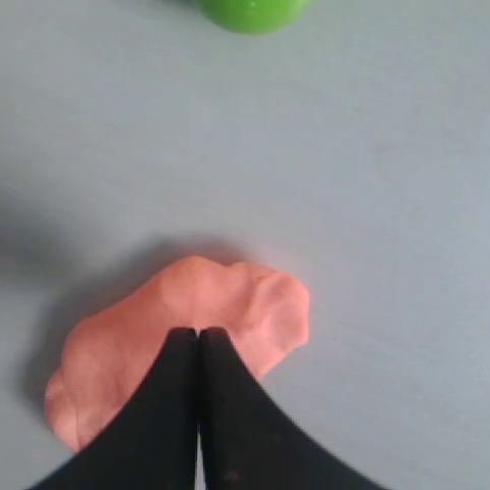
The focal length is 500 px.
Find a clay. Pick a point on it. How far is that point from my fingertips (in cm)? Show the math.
Where the fingertips would meet: at (199, 367), depth: about 12.0 cm
Clay: at (257, 301), depth: about 13.7 cm
Forward = object depth - fingertip depth = 13.7 - 12.0 = 1.7 cm
Right of the fingertips: about 1.6 cm
Down from the fingertips: about -1.3 cm
Distance = sqrt(forward^2 + right^2 + down^2) = sqrt(1.7^2 + 1.6^2 + (-1.3)^2) = 2.7 cm
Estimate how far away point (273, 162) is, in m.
0.139
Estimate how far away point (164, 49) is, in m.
0.133
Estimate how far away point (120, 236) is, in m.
0.145
